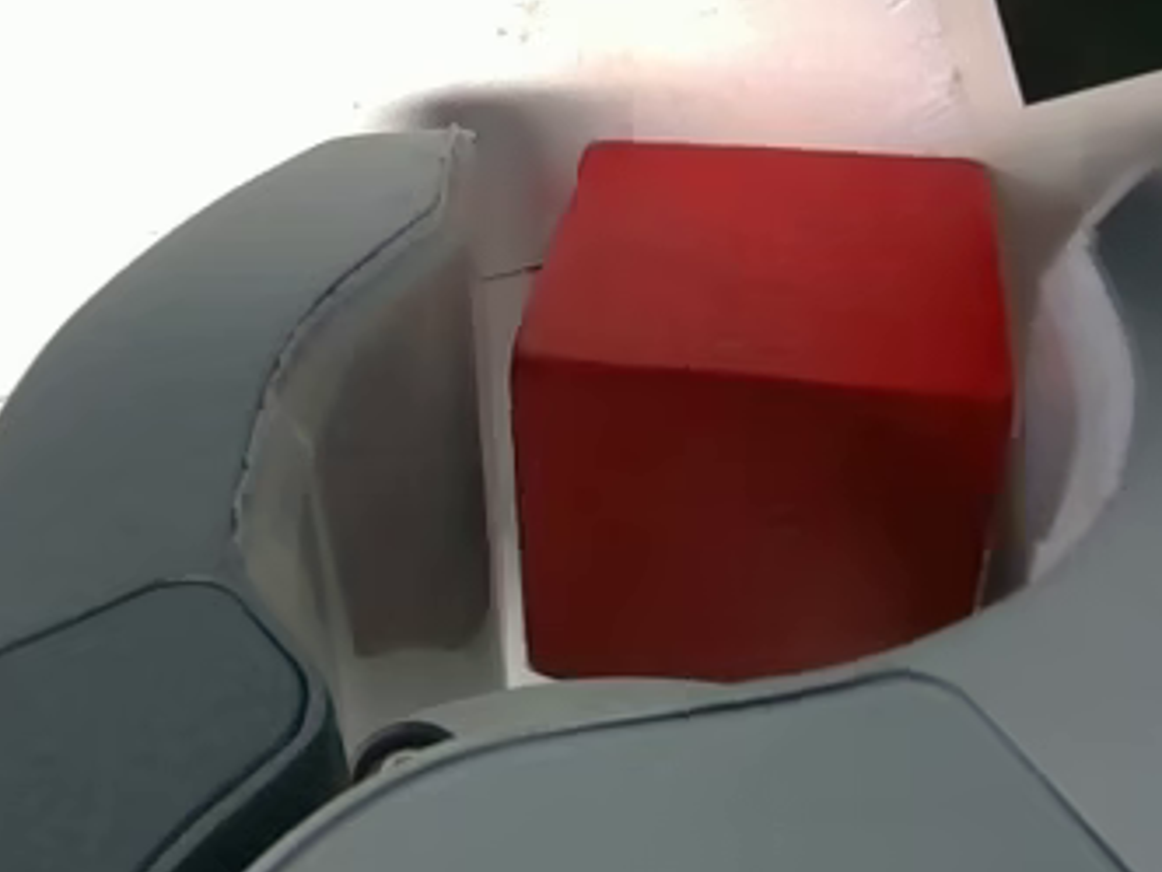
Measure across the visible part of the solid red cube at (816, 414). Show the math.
Actual size ≈ 4.0 cm
Edge pixels: (512, 408), (1008, 418)
Apparent size = √((1008 − 512)² + (418 − 408)²) = 496 px
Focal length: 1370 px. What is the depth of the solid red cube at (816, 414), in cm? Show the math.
Depth = focal length × actual size / apparent size = 1370 × 4.0 / 496 = 11.0 cm
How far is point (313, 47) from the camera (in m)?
0.15
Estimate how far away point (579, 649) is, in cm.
12.7
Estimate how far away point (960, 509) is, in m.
0.11
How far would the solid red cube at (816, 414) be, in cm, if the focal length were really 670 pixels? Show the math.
Depth = focal length × actual size / apparent size = 670 × 4.0 / 496 = 5.4 cm
